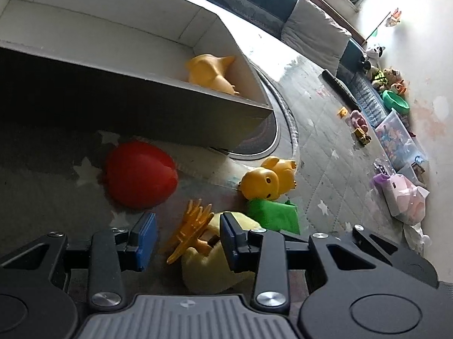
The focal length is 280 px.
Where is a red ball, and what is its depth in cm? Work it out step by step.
Position in the image: (141, 177)
Endpoints: (105, 174), (177, 174)
Size in pixels = 177 - 105 = 72 px
True size ~ 5.5 cm
Distance = focal length * true size / size in pixels = 280 * 5.5 / 72 = 21.4 cm
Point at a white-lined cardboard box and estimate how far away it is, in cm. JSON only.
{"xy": [57, 40], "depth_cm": 26.0}
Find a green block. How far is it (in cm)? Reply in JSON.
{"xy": [274, 216], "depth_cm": 23.9}
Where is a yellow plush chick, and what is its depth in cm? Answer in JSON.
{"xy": [270, 180], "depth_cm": 25.5}
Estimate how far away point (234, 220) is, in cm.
13.1
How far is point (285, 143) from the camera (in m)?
0.388
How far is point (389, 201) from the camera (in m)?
0.468
